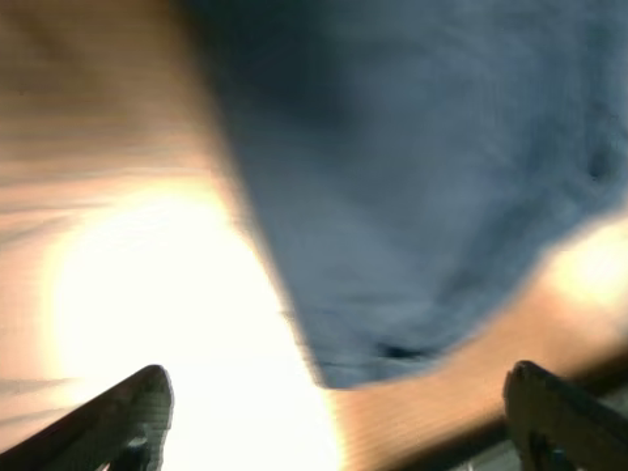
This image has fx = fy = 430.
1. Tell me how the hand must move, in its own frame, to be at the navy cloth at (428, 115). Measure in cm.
Using the gripper's own axes, the move from the fingertips to the navy cloth at (428, 115) is 4.6 cm to the right, 3.3 cm up and 14.9 cm forward.
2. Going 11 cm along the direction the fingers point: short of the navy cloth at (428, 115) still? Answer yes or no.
Yes.
